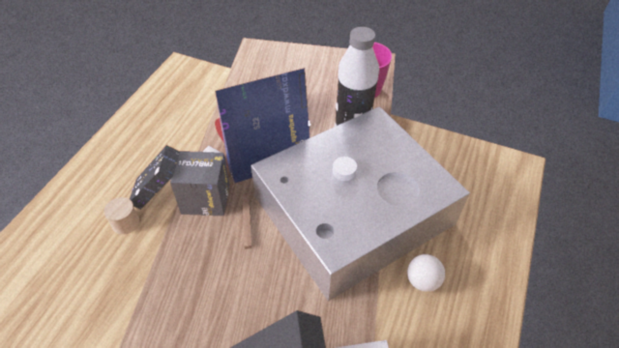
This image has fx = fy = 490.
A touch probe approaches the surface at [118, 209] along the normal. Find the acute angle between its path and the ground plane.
Around 90 deg.
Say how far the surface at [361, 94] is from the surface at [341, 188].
Around 14 centimetres.
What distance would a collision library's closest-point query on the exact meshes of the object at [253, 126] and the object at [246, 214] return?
Around 3 centimetres.
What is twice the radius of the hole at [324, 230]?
Around 2 centimetres.
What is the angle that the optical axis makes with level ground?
Around 51 deg.
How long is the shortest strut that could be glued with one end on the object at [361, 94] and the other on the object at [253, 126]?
Around 5 centimetres.
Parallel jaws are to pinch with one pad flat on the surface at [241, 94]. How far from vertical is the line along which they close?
Around 80 deg.
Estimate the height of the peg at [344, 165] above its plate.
Around 1 centimetre.
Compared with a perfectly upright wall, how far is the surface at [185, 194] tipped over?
Around 0 deg.
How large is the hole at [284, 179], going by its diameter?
Around 1 centimetre.
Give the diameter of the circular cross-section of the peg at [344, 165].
Around 3 centimetres.
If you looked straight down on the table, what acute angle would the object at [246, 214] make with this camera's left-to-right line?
Around 83 deg.
